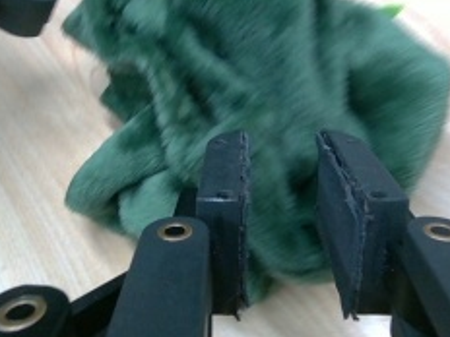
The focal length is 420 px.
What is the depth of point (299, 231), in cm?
10.4
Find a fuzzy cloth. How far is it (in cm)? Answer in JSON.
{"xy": [233, 45], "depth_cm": 14.2}
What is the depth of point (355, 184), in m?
0.076
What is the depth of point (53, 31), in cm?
27.2
